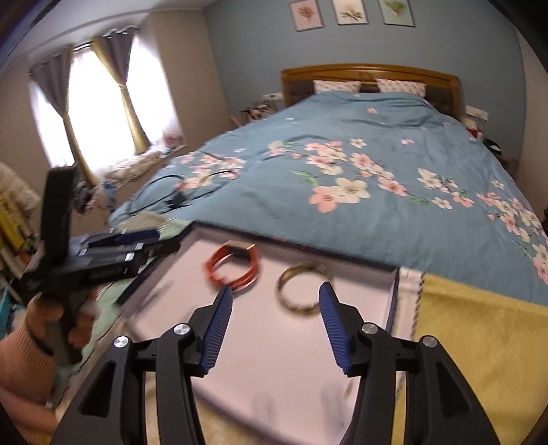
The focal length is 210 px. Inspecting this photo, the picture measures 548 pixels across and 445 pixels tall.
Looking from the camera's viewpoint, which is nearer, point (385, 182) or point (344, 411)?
point (344, 411)

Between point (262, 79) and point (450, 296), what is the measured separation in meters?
2.691

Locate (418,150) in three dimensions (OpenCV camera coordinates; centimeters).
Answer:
(60.8, -31.7, 71.0)

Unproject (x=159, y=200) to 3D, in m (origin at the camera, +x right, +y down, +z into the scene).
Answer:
(-0.441, -0.091, 0.739)

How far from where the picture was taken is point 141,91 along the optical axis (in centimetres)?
181.1

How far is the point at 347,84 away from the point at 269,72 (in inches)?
38.82

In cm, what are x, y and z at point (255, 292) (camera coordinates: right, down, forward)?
(-2.1, 8.0, 23.4)

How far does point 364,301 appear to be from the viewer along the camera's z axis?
0.196 metres

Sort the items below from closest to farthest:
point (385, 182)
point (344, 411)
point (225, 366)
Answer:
point (344, 411), point (225, 366), point (385, 182)

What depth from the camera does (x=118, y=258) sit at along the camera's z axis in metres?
0.136

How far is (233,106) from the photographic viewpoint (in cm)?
257.6

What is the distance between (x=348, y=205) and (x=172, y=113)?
2.425m

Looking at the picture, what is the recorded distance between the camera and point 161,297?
25.0cm

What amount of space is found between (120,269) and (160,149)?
256.8cm

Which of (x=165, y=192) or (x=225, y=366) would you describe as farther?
(x=165, y=192)

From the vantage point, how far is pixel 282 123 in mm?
1208

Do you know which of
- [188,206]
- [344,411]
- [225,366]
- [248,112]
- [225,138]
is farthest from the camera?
[248,112]

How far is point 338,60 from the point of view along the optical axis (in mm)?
1584

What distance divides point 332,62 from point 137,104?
219.8 cm

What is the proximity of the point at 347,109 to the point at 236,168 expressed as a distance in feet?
3.086

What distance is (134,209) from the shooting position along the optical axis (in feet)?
2.672

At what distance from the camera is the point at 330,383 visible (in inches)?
5.48

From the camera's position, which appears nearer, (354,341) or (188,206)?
(354,341)
